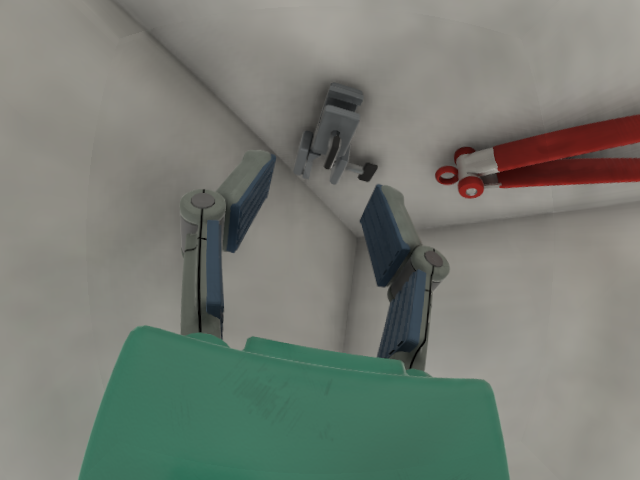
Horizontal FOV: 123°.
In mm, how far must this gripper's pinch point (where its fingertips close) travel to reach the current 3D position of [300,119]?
71

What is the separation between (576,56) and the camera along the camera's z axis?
85mm

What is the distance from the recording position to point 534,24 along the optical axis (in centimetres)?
8.2

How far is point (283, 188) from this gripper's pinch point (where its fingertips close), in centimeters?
8.4

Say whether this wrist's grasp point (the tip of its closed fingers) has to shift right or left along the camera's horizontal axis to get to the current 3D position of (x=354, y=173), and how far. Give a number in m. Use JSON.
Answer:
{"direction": "right", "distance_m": 0.025}

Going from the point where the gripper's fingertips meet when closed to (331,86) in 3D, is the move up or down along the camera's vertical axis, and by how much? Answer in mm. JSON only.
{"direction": "up", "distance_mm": 61}

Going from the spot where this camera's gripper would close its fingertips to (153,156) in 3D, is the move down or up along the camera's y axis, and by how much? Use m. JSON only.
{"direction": "up", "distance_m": 0.023}

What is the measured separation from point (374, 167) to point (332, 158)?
0.192ft

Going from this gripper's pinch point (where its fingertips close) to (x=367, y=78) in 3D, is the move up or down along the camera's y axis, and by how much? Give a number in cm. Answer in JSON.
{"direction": "up", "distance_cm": 6.6}

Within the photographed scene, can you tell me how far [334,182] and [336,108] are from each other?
66 mm

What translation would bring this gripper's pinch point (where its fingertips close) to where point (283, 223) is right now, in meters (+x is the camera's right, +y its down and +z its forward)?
(-0.024, 0.005, 0.074)

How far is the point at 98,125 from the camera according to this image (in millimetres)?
96

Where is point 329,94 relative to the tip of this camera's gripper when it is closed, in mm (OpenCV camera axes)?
(5, -57, 12)

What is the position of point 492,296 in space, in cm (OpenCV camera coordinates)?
(13.2, 4.3, 19.9)

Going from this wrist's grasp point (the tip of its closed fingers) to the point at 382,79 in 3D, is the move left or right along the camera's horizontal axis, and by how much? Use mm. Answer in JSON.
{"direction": "right", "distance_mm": 32}

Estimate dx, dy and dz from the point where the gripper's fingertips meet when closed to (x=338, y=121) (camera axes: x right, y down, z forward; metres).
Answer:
(0.009, -0.040, 0.007)

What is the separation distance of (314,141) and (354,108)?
0.094 feet

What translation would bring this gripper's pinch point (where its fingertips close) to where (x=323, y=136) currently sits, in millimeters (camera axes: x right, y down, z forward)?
(2, -36, 18)

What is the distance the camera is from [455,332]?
20.4cm

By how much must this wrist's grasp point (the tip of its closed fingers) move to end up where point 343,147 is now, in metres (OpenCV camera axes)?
(0.012, -0.032, 0.023)
